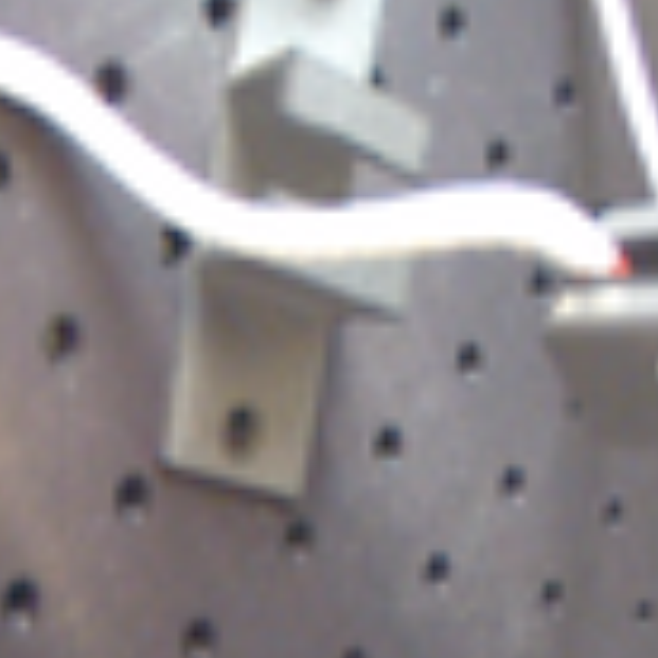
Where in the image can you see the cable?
(100, 138)

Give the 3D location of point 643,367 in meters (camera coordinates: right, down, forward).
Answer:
(0.039, 0.004, 0.120)

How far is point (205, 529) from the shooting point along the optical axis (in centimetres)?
18.2

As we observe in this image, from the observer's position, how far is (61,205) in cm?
16.7

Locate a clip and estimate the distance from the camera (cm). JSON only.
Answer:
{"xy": [271, 357], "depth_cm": 18.5}

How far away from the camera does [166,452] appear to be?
17.5 cm

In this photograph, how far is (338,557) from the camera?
0.197 metres

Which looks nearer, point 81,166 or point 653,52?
point 81,166

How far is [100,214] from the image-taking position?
171 mm

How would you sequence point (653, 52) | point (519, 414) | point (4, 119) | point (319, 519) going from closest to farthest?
point (4, 119), point (319, 519), point (519, 414), point (653, 52)

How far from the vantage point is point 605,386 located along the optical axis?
0.127 m

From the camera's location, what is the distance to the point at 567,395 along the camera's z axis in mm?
230

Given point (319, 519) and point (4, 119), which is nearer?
point (4, 119)

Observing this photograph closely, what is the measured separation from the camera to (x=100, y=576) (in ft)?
0.561

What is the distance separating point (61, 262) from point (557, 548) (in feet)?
0.412

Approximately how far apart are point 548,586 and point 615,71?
96 millimetres

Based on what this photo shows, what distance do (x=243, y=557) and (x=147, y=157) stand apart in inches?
2.39

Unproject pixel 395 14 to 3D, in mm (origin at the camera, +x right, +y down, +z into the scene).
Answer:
(14, -49, 203)
